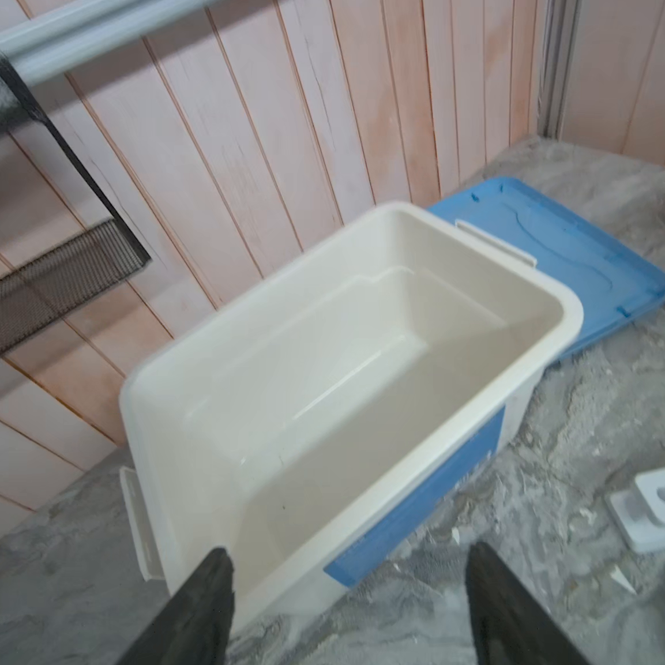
If the gripper were to line up with the white bin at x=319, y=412, would it shift left or right?
Answer: left
What is the forward (approach-axis) distance from the jaw tips to the white bin, in cm?
Answer: approximately 32.9 cm
